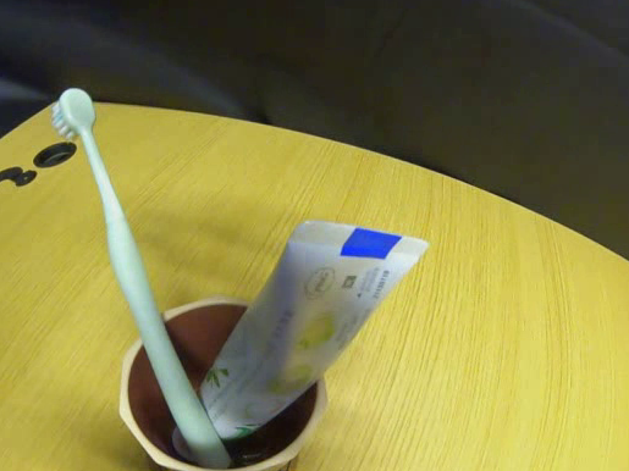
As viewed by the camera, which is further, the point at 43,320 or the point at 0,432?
the point at 43,320

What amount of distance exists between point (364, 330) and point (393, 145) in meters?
0.238

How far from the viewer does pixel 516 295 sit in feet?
1.026

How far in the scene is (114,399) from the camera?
0.203 m

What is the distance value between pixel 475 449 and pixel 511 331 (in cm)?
11.4

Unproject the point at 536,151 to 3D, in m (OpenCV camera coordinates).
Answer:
(0.214, -0.098, 0.325)

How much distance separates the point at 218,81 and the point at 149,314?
35.4 centimetres

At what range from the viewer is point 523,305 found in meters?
0.306

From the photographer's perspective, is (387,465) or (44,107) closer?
(387,465)

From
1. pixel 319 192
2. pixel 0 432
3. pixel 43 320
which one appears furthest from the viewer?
pixel 319 192

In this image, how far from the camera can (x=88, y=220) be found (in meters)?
0.318

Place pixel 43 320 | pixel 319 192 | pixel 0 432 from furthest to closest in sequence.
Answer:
pixel 319 192
pixel 43 320
pixel 0 432

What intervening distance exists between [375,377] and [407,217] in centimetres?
17.8

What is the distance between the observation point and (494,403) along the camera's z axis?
0.787 ft

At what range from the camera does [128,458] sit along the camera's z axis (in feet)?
0.581

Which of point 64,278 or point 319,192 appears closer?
point 64,278

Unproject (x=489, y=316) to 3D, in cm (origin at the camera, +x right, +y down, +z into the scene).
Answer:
(14.6, 6.7, 29.3)

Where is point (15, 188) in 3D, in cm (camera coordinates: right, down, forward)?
(-32.6, -7.7, 34.4)

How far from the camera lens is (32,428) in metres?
0.175

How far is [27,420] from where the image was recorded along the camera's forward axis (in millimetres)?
179

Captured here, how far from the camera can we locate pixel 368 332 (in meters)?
0.269

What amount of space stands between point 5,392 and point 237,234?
0.234 metres

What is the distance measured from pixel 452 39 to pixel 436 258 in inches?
8.26
